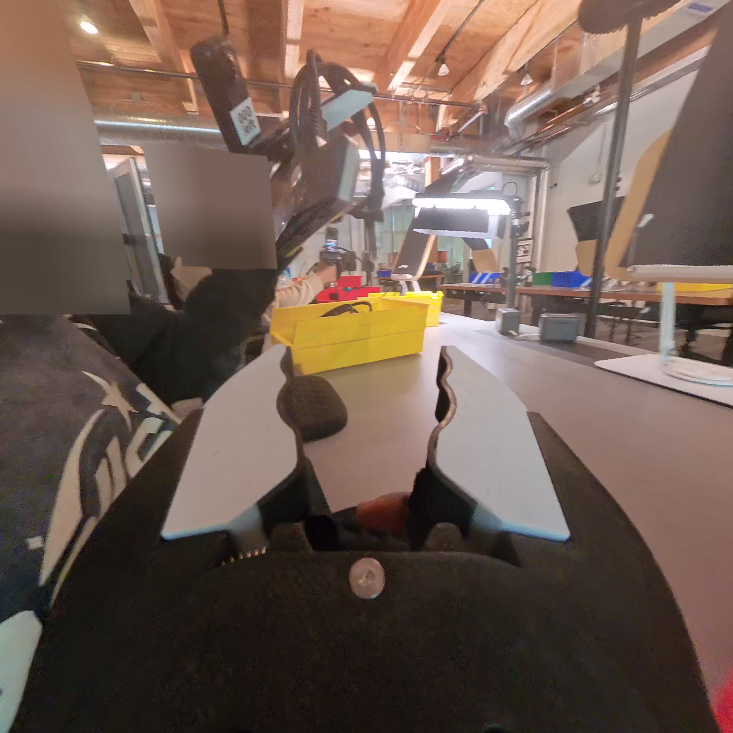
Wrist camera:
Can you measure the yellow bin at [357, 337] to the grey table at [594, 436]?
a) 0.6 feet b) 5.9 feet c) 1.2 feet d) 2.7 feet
c
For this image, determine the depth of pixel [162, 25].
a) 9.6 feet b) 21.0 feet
a
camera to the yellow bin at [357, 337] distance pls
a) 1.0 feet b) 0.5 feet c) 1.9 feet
c
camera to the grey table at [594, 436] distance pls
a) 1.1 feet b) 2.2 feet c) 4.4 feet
a
